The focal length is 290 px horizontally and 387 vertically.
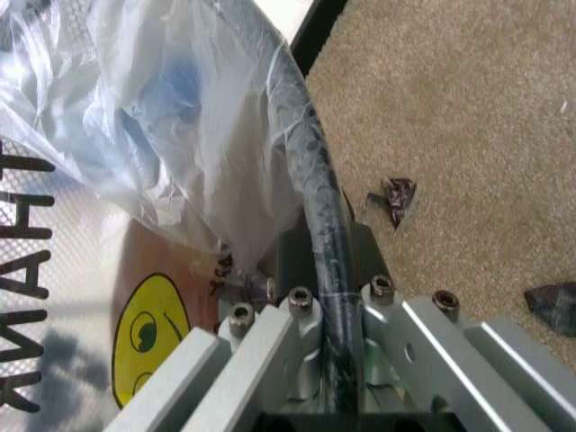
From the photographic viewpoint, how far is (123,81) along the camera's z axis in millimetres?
141

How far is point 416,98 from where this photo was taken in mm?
354

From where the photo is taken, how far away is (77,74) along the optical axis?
0.466ft

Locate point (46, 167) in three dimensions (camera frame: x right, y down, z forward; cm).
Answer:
(-13.6, -2.2, 16.4)

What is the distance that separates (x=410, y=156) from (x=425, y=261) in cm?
9.6

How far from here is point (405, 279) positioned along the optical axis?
332mm

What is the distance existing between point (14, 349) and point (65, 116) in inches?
4.11

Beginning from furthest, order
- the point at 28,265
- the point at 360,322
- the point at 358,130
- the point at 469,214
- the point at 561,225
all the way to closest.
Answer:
the point at 358,130 → the point at 469,214 → the point at 561,225 → the point at 28,265 → the point at 360,322

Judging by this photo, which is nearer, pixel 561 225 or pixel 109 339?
pixel 109 339

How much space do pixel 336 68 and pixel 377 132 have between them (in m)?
0.11

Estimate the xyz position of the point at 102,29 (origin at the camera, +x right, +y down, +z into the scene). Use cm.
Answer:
(-8.4, -6.6, 13.2)

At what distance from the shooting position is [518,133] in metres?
0.28

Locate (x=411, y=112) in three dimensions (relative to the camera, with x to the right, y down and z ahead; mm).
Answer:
(156, -98, 355)

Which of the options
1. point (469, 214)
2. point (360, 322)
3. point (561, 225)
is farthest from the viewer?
point (469, 214)

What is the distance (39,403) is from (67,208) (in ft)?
0.28

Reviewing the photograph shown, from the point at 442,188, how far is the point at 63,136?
338mm

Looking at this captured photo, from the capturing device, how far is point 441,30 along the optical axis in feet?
1.13

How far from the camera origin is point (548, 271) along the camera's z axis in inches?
9.98

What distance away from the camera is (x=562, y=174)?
259mm

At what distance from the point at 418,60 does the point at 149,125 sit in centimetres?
33.3

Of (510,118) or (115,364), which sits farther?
(510,118)

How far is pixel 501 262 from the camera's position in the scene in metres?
0.28

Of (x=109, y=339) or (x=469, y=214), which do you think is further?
(x=469, y=214)
